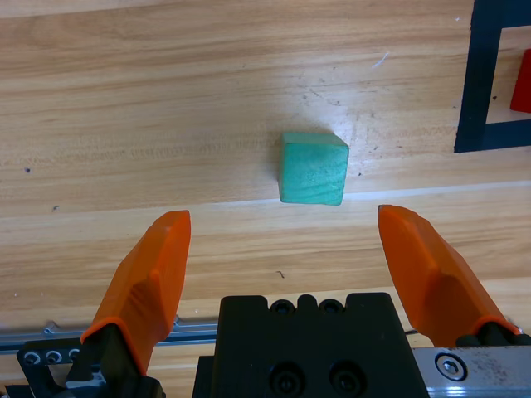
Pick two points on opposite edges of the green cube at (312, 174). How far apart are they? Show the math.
Actual size ~ 4.9 cm
Edges: (311, 203), (315, 133)
Size in pixels = sqrt((315 - 311)**2 + (203 - 133)**2) = 70 px
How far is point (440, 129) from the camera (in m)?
0.239
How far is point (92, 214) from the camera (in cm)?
26.4
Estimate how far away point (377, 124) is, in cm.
23.8
